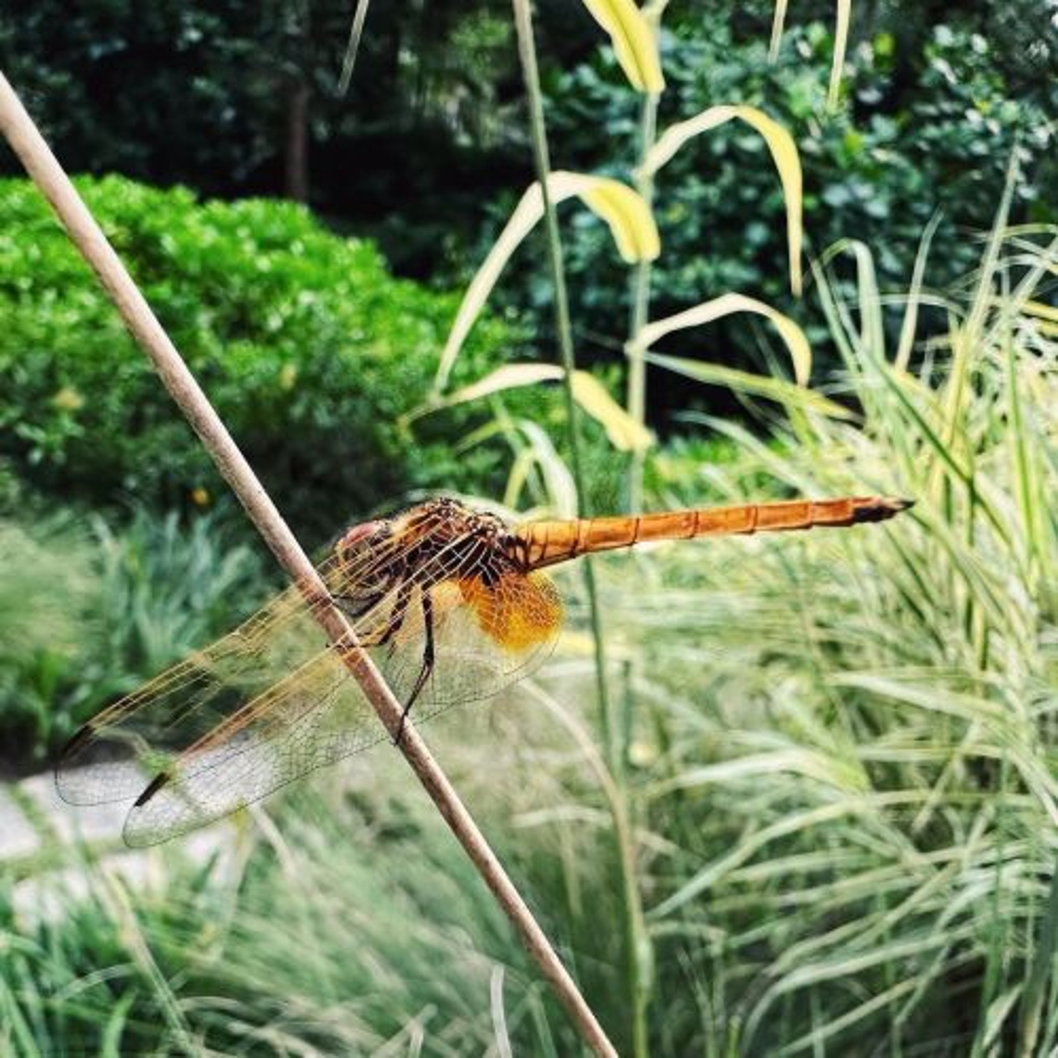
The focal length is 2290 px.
Quick question, how long is the dragonfly clinging to stick at (407, 625)? Report lengths in cm. Format: JSON

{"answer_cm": 6.3}

Estimate the distance from the camera to the dragonfly clinging to stick at (407, 625). Report lengths in cm. Format: JSON

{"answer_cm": 16.1}

